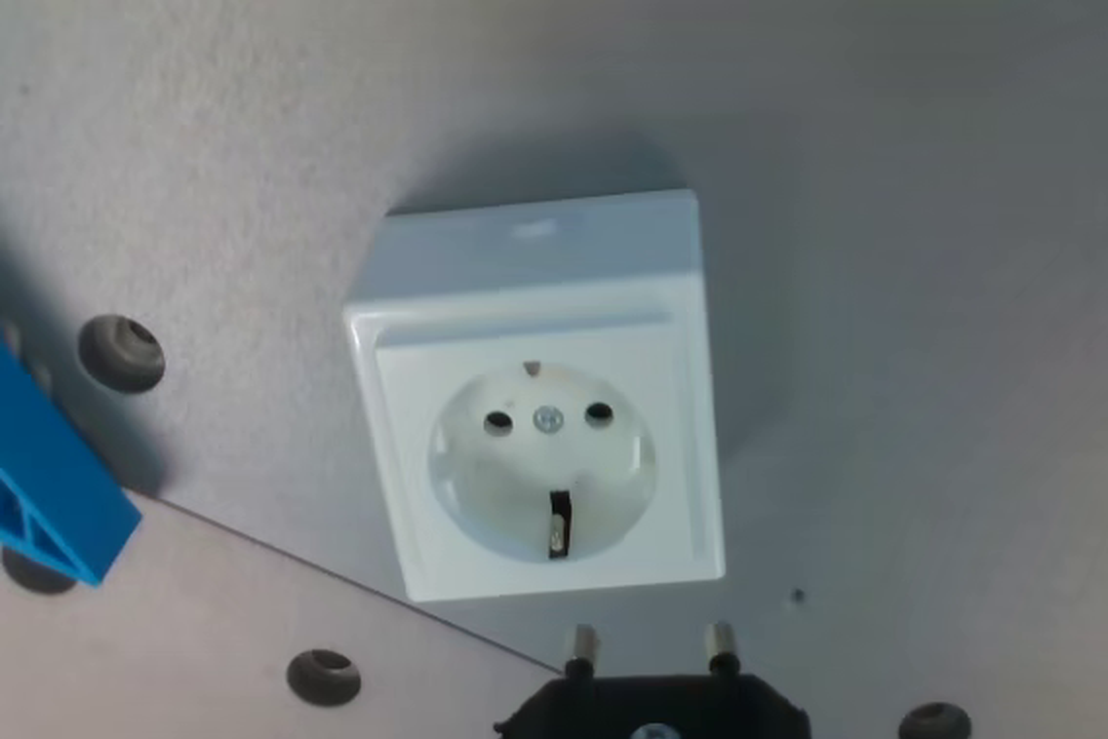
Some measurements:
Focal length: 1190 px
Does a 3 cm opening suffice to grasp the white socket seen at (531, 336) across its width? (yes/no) No
